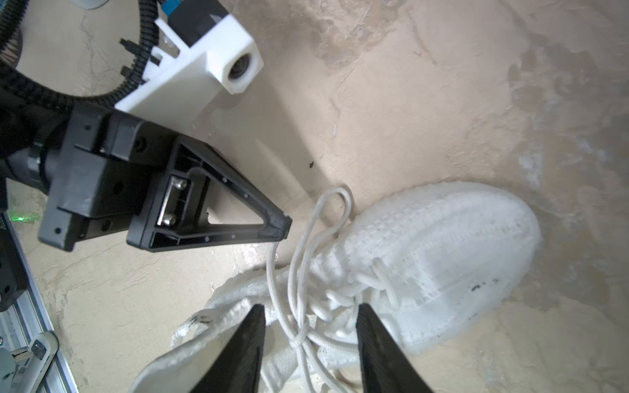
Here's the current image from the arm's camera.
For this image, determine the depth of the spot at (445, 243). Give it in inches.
Maybe 5.4 in.
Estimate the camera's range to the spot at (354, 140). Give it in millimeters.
The camera is 183 mm from the spot at (354, 140).
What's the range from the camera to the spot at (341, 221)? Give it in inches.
I'd estimate 7.0 in.
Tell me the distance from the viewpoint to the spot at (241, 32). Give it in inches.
Looks like 5.1 in.
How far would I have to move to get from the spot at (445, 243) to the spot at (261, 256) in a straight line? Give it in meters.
I'd say 0.142 m.
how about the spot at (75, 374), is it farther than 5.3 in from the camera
Yes
